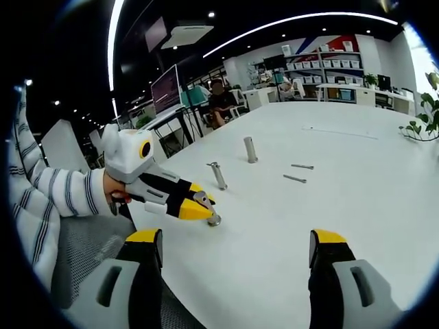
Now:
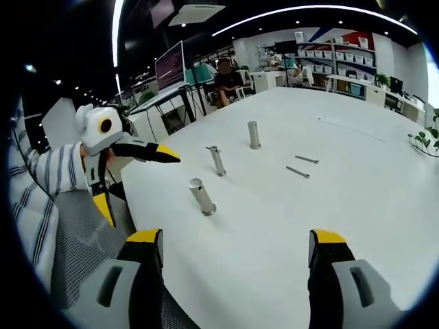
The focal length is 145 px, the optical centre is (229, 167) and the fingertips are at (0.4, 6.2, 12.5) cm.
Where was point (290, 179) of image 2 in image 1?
[288, 187]
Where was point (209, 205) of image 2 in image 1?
[214, 217]
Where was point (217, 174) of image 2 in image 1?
[218, 188]
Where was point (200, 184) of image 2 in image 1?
[204, 195]
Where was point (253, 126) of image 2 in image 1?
[249, 141]
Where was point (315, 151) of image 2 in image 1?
[309, 158]
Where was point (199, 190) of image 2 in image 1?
[204, 202]
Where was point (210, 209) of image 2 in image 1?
[215, 220]
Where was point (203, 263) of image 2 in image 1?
[210, 270]
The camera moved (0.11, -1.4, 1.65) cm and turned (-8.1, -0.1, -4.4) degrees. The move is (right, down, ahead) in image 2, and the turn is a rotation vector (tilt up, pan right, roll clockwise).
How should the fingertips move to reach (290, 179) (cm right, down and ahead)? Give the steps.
In image 1: (288, 187)
Lens distortion: small
Without the rotation = (288, 187) rotated by (8.1, 0.1, 4.4) degrees = (287, 171)
Parallax in y = 171 - 179 = -8 px, too small to triangulate
Estimated depth ~ 24.2 cm
Right of the camera ~ 11.0 cm
Down from the camera ~ 2.2 cm
Offset = (right, down, depth) - fingertips = (11.0, 2.2, 24.2) - (0.4, 6.2, 12.5) = (10.6, -4.0, 11.7) cm
Between the fingers? no
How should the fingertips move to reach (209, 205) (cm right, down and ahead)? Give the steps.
In image 1: (214, 217)
Lens distortion: small
Without the rotation = (214, 217) rotated by (8.1, 0.1, 4.4) degrees = (212, 194)
Parallax in y = 194 - 205 = -11 px
Pixels from centre = 194 - 167 = 27 px
Depth = (focal length * move down - pixels from centre * move ahead) / parallax = (145 * (-1.4) - 27 * 1.65) / (-11) = (-203 - 44.55) / (-11) = -247.55 / (-11) = 22.5 cm
Right of the camera ~ -3.1 cm
Down from the camera ~ 6.1 cm
Offset = (right, down, depth) - fingertips = (-3.1, 6.1, 22.5) - (0.4, 6.2, 12.5) = (-3.5, -0.1, 10.0) cm
Between the fingers? no
